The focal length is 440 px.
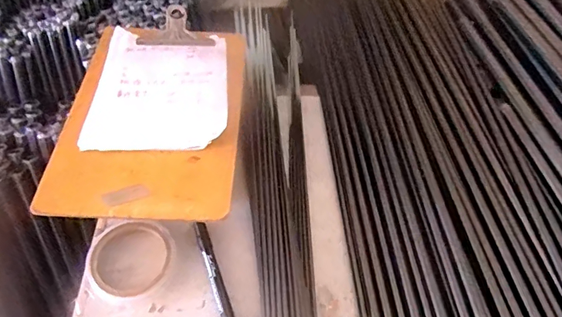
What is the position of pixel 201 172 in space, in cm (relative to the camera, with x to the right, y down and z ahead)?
(-8.2, 1.4, 45.4)

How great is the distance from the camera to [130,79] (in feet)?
1.705

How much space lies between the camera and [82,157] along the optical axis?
459 mm

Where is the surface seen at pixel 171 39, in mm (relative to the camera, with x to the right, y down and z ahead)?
(-143, -156, 576)

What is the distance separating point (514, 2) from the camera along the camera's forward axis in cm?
71.7

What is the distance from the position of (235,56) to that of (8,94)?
0.427 metres

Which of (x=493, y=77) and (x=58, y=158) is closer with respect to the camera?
(x=58, y=158)

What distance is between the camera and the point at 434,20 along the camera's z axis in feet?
2.506

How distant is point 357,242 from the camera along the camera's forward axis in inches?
21.16

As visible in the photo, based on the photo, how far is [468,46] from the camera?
719 millimetres

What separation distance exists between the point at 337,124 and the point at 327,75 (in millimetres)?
108

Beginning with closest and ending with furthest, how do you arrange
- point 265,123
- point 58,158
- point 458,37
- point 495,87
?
point 58,158 < point 265,123 < point 495,87 < point 458,37

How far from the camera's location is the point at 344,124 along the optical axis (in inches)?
25.03

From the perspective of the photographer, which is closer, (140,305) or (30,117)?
(140,305)

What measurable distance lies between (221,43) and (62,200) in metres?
0.280

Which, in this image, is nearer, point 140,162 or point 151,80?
point 140,162

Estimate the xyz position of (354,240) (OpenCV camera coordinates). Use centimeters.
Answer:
(9.1, 10.0, 53.9)

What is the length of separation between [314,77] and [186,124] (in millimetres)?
281

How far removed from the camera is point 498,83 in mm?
668

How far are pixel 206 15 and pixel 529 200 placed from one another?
0.625m

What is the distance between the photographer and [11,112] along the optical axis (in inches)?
28.45

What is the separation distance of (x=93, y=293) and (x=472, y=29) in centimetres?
68.7

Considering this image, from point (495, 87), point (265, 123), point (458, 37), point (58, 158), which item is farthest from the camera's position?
point (458, 37)
